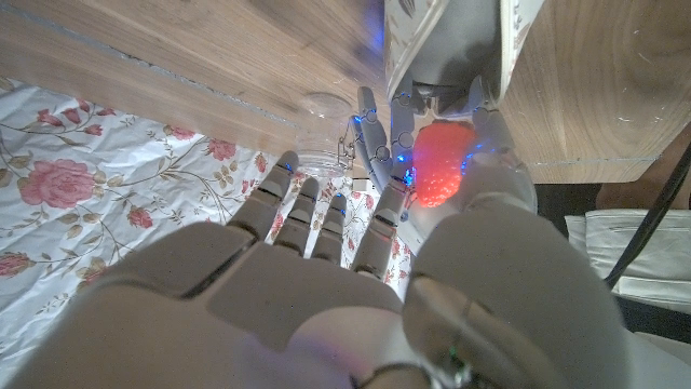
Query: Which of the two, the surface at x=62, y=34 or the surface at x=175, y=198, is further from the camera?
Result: The surface at x=175, y=198
